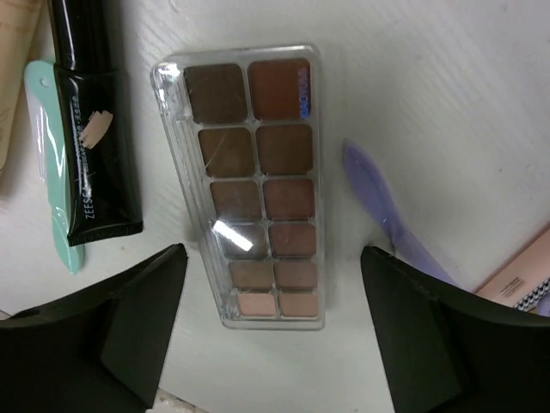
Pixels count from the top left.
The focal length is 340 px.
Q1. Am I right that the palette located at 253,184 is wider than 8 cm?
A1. no

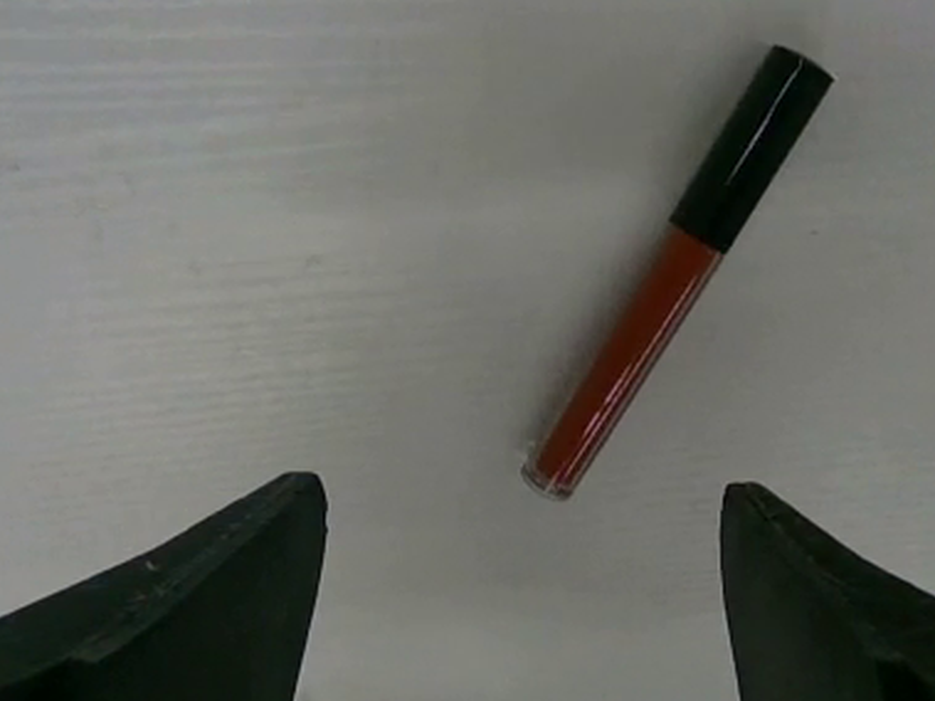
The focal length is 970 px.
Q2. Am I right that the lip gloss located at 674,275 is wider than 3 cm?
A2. no

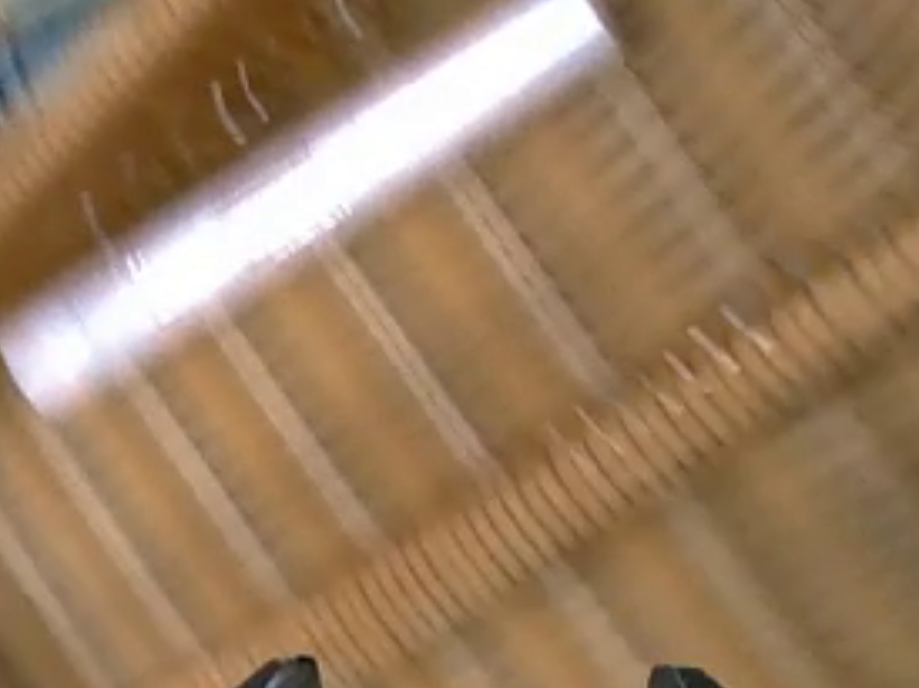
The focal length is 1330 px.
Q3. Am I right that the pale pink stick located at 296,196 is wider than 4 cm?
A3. no

